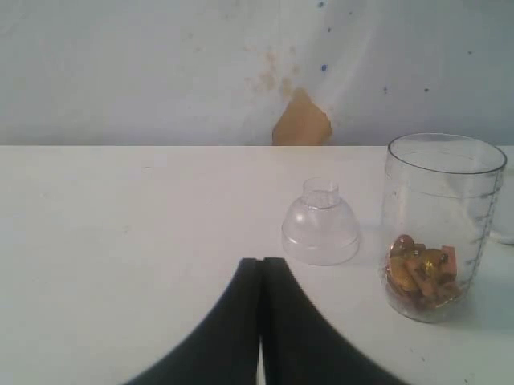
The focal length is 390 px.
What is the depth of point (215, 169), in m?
0.538
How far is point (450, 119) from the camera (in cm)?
58.3
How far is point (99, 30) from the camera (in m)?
0.561
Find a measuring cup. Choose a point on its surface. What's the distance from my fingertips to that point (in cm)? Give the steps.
Where the fingertips would meet: pixel (261, 279), depth ≈ 12.0 cm
Measuring cup: pixel (441, 224), depth ≈ 25.0 cm
Ahead = object depth − fingertip depth = 25.0 − 12.0 = 13.0 cm
Right of the fingertips ≈ 11.5 cm
Down from the fingertips ≈ -0.1 cm
Total distance = √(ahead² + right² + down²) = √(13.0² + 11.5² + (-0.1)²) = 17.4 cm
